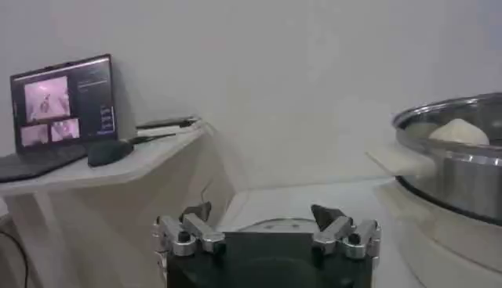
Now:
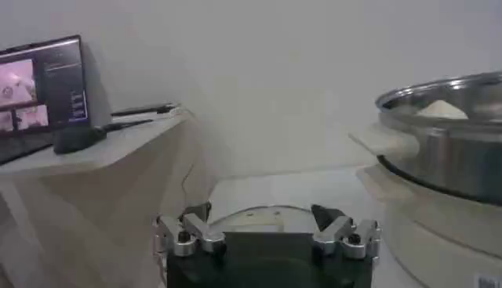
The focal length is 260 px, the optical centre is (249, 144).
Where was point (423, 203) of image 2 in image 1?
[440, 222]
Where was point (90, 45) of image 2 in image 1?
[120, 63]
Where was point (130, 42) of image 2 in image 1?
[155, 60]
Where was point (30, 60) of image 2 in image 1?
[64, 77]
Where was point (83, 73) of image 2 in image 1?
[112, 89]
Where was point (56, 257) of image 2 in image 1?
[81, 261]
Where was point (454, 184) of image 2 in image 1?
[470, 205]
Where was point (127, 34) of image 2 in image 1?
[153, 53]
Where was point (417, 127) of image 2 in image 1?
[433, 149]
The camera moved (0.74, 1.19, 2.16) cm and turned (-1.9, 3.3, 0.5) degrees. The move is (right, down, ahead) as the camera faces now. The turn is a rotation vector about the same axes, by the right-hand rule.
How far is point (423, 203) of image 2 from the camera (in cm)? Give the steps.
In image 1: (440, 222)
Lens distortion: small
Without the rotation = (440, 222) rotated by (1.9, -3.3, -0.5) degrees = (417, 208)
Shift in x = 417 - 423 = -6 px, too small to triangulate
Depth by eye ≈ 27.8 cm
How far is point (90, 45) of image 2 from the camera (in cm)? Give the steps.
In image 1: (120, 63)
Lens distortion: small
Without the rotation = (120, 63) rotated by (1.9, -3.3, -0.5) degrees = (98, 52)
Shift in x = 98 - 90 = 8 px, too small to triangulate
Depth by eye ≈ 69.9 cm
